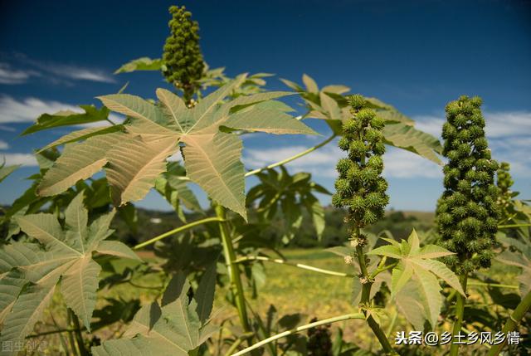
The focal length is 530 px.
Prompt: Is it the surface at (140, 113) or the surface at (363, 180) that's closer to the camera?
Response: It looks like the surface at (363, 180) is nearer.

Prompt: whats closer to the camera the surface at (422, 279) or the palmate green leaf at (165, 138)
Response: The surface at (422, 279) is nearer.

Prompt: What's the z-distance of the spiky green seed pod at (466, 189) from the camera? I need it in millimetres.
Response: Estimated at 834 millimeters.

